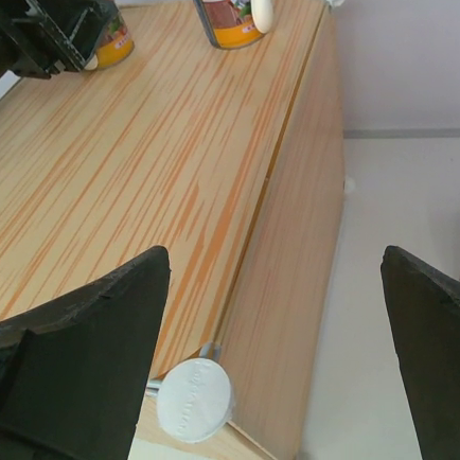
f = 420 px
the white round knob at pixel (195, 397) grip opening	3.5 centimeters.
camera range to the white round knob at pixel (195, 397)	18.5 centimeters.
